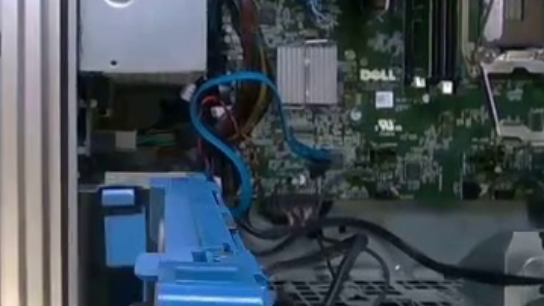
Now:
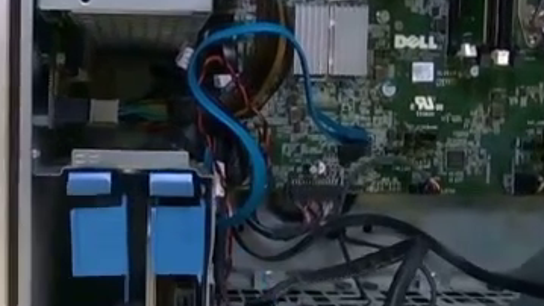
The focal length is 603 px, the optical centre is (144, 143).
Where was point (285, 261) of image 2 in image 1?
[273, 255]
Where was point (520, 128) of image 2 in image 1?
[466, 144]
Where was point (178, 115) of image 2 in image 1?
[182, 141]
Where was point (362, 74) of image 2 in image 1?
[334, 102]
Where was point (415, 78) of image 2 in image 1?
[378, 104]
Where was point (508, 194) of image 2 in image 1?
[458, 199]
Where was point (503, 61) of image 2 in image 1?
[448, 90]
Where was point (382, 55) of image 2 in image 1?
[350, 86]
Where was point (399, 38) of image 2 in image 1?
[364, 72]
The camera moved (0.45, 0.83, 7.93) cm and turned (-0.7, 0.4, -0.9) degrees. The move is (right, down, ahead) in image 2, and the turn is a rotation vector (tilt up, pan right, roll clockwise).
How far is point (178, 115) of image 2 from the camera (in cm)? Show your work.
In image 1: (182, 141)
Lens distortion: small
Corrected for the turn = (182, 141) rotated by (0.7, -0.4, 0.9) degrees = (178, 134)
Disparity in y = 134 - 115 = 19 px
Pixels from centre = 134 - 143 = -9 px
Depth = (focal length * move down - pixels from centre * move ahead) / disparity = (603 * 0.83 - (-9) * 7.93) / 19 = (500.49 - (-71.37)) / 19 = 571.86 / 19 = 30.1 cm
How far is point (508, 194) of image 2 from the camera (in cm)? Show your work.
In image 1: (458, 199)
Lens distortion: small
Corrected for the turn = (458, 199) rotated by (0.7, -0.4, 0.9) degrees = (451, 196)
Disparity in x = 451 - 508 = -57 px
Pixels from centre = 451 - 144 = 307 px
Depth = (focal length * move right - pixels from centre * move ahead) / disparity = (603 * 0.45 - 307 * 7.93) / (-57) = (271.35 - 2434.51) / (-57) = -2163.16 / (-57) = 38.0 cm
